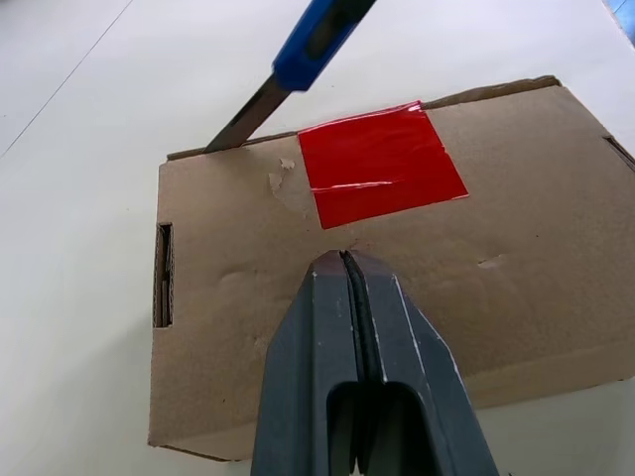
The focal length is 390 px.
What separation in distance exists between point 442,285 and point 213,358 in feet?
0.195

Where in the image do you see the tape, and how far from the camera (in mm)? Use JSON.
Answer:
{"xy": [382, 178], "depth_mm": 122}

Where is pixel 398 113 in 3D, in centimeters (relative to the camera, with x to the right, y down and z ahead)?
(2.9, -4.4, 13.7)

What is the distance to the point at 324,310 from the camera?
0.066 m

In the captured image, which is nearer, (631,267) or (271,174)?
(631,267)

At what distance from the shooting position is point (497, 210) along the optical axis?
0.358ft

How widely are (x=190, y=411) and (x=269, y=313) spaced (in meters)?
0.028

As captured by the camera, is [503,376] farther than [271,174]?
No

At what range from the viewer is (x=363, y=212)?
4.52 inches

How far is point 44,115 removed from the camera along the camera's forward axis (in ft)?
0.967

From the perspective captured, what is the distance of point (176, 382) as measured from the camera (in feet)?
0.302

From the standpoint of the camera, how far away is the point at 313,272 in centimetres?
8.0

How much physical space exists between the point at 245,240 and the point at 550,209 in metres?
0.086

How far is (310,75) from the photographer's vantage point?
4.88 inches

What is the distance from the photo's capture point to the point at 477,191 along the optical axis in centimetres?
11.4

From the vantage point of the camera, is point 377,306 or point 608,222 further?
point 608,222

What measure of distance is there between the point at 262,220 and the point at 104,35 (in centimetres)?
34.6

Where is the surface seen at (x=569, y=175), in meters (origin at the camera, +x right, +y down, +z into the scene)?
(0.074, -0.019, 0.113)
